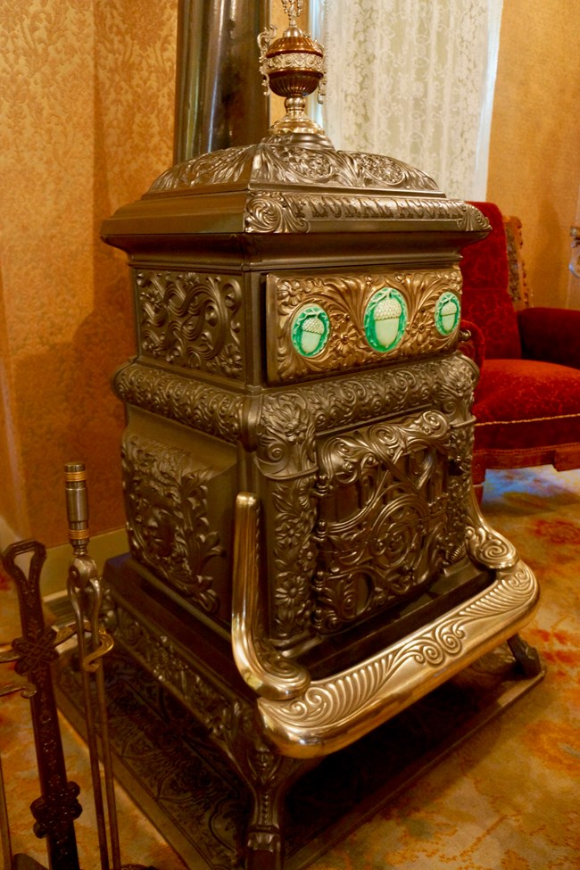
The nickel plated fender rail and the brass tool handle: which of them is farther from the lens?
(1) the brass tool handle
(2) the nickel plated fender rail

2

the camera and the green ceramic medallion at pixel column 385, row 319 less than 3 m apart?
(1) No
(2) Yes

2

How much distance lies between the nickel plated fender rail at pixel column 382, row 672 and point column 317, row 295, point to point?
(1) 0.31 m
(2) 0.57 m

2

Would the floral carved panel at pixel column 380, row 516 be farther from the viewpoint than point column 162, row 29?
(1) No
(2) Yes

1

Find the distance between point column 557, row 647 and the camera.
(1) 1.88 m
(2) 3.18 m

1

Looking at this photo, what's the depth of point column 145, row 294?
(1) 1.53 m
(2) 0.66 m
(3) 1.01 m
(4) 2.32 m

1

